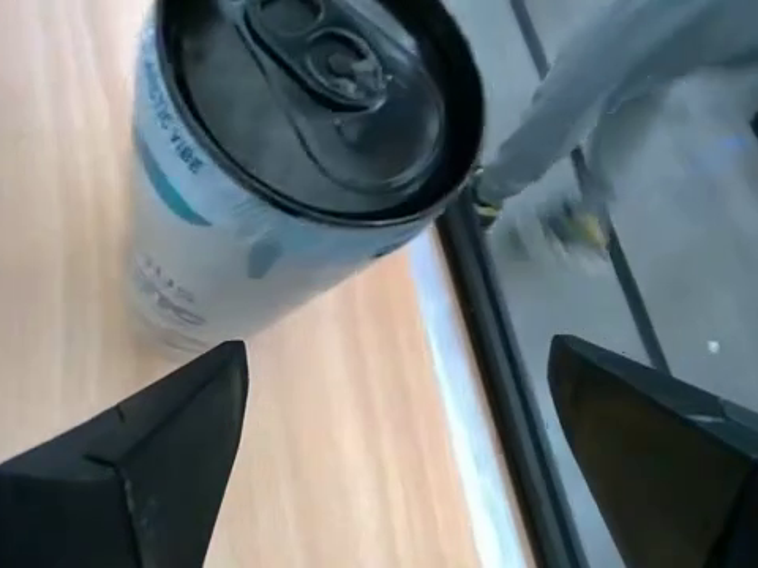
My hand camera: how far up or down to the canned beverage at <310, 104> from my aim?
Roughly 5 cm up.

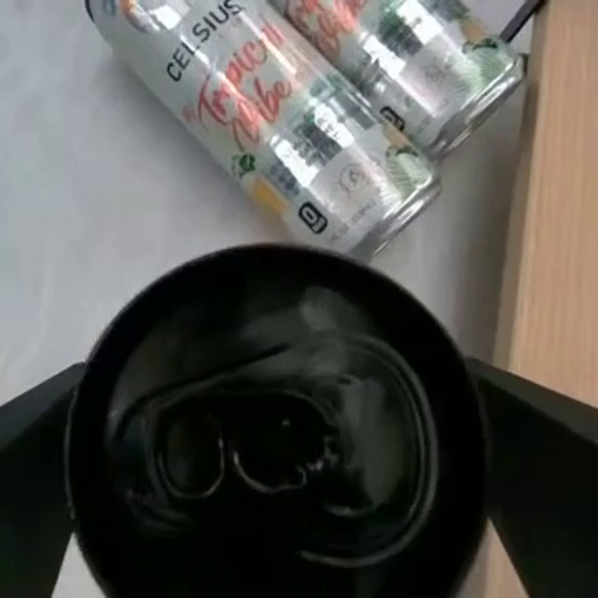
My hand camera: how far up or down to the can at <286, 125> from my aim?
Roughly 5 cm up.

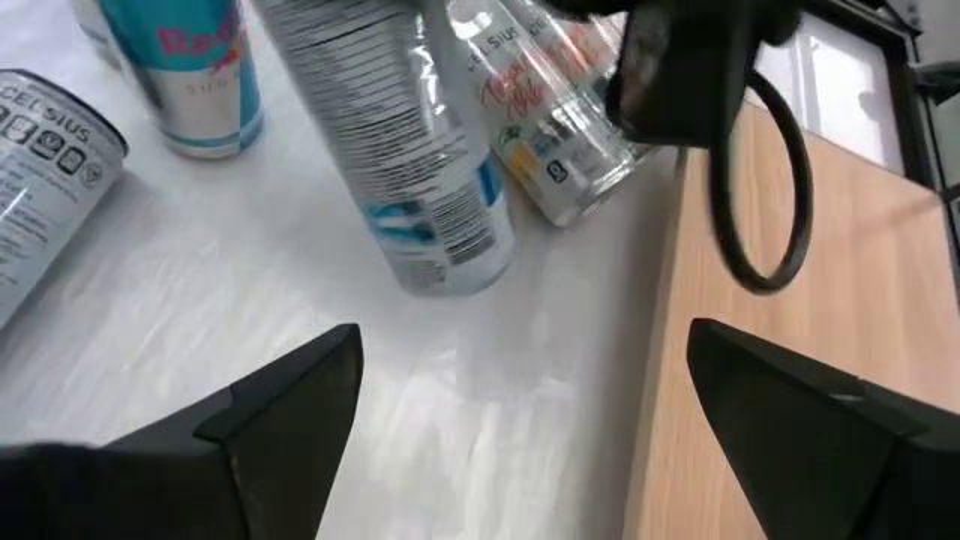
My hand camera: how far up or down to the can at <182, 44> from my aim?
Roughly 7 cm up.

